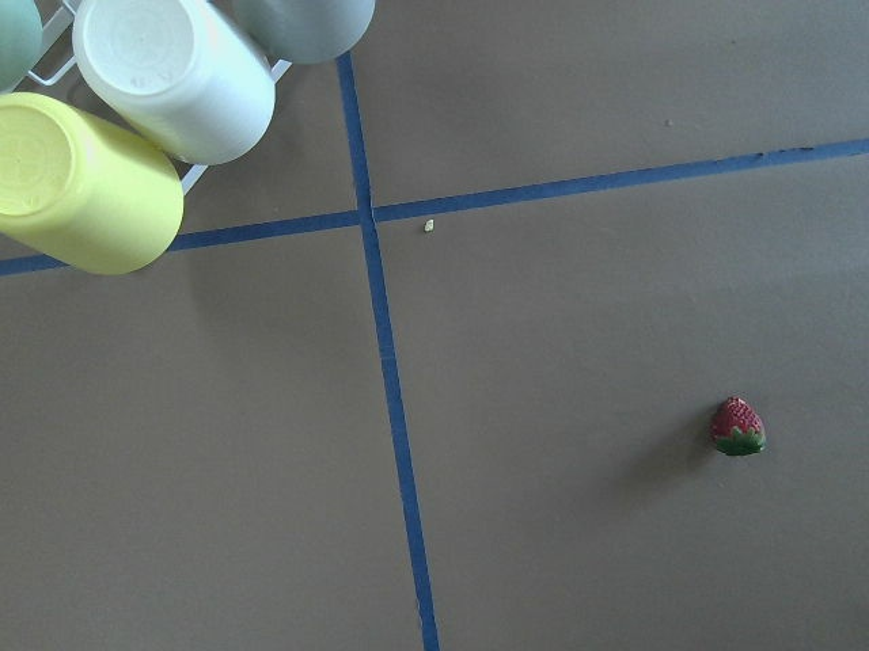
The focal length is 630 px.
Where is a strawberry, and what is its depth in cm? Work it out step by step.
Pixel: (737, 426)
Edge pixels: (737, 398), (737, 455)
Apparent size = 455 − 398 = 57 px
True size ≈ 3.6 cm
Depth = focal length × true size ÷ apparent size = 630 × 3.6 ÷ 57 = 39.8 cm
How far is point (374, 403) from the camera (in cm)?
40.3
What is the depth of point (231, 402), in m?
0.399
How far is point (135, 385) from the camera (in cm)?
39.7
